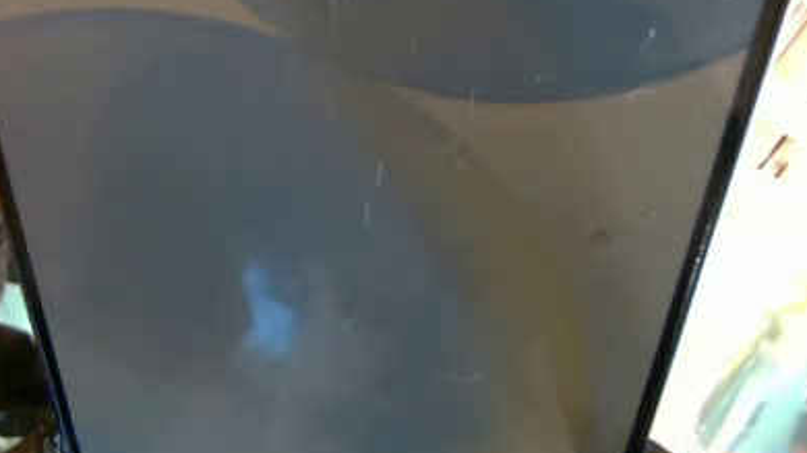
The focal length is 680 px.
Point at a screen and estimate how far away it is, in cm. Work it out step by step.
Location: (359, 269)
Edge pixels: (21, 227), (692, 227)
Size in pixels = 692 - 21 = 671 px
True size ≈ 7.0 cm
Distance = focal length * true size / size in pixels = 680 * 7.0 / 671 = 7.1 cm
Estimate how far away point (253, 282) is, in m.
0.07
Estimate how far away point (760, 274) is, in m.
1.04
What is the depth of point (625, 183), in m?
0.07
